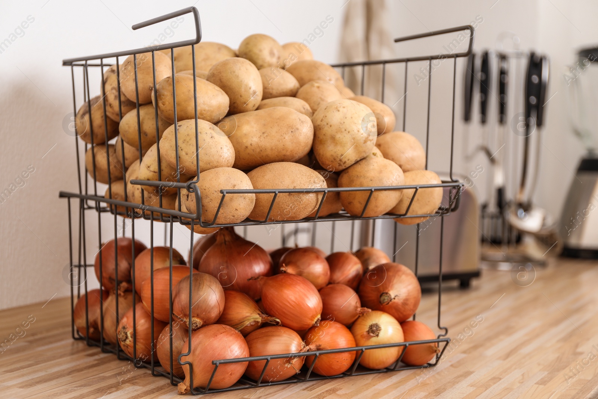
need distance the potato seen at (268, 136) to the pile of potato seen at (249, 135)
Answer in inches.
about 0.7 inches

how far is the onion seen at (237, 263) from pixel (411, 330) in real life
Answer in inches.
about 7.2 inches

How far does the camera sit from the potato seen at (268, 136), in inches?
about 30.5 inches

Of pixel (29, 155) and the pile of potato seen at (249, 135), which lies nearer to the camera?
the pile of potato seen at (249, 135)

